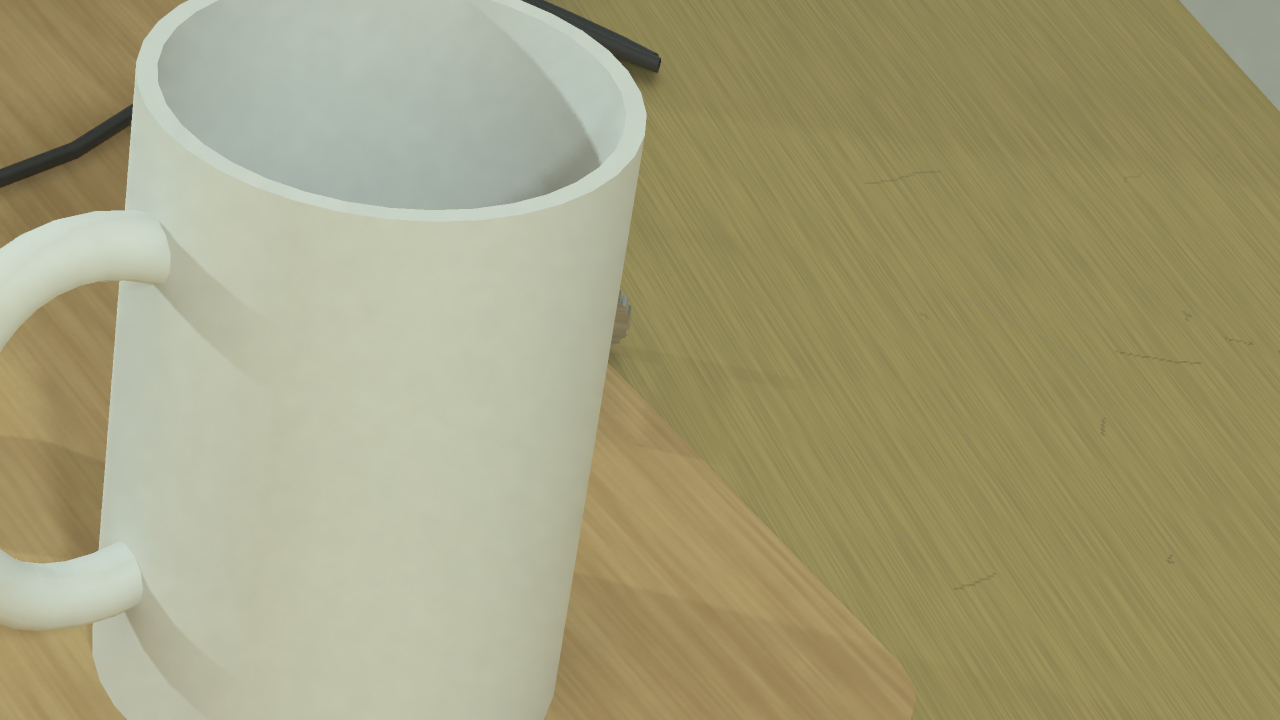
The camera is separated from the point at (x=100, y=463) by 24.4 inches.
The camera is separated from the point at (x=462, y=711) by 21.8 inches.
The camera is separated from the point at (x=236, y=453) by 20.7 inches.
